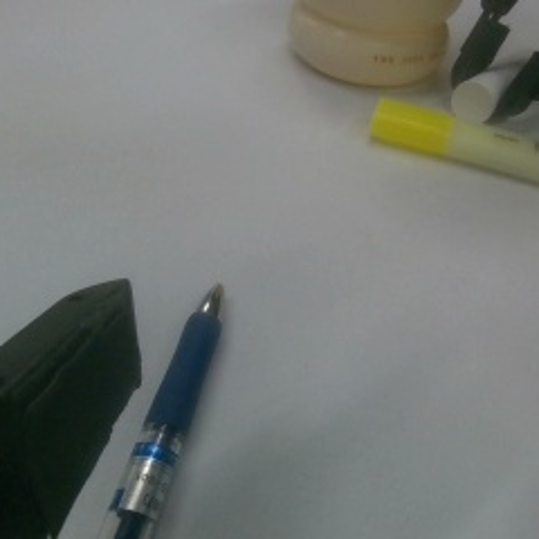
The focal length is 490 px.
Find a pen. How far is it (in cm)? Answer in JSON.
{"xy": [135, 506], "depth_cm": 11.6}
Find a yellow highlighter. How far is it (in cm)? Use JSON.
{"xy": [423, 129], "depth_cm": 24.5}
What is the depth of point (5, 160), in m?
0.214
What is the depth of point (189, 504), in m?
0.127
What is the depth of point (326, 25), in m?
0.278
